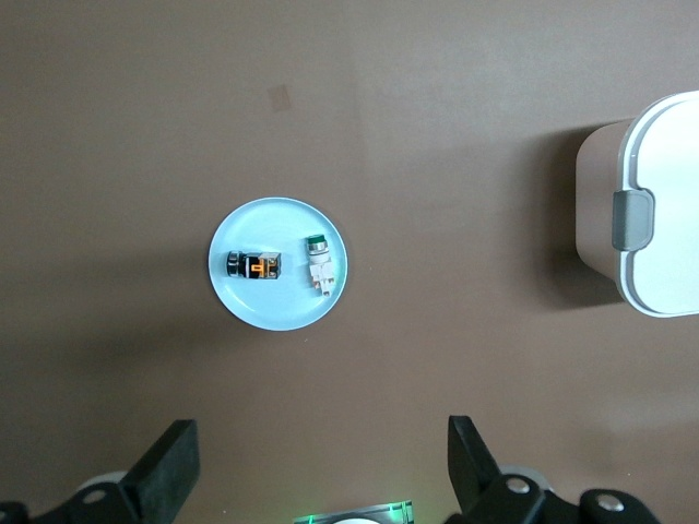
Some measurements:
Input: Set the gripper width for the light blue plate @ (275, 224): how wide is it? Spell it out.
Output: Eighteen centimetres
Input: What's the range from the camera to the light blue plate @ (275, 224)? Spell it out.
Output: Fifty-seven centimetres
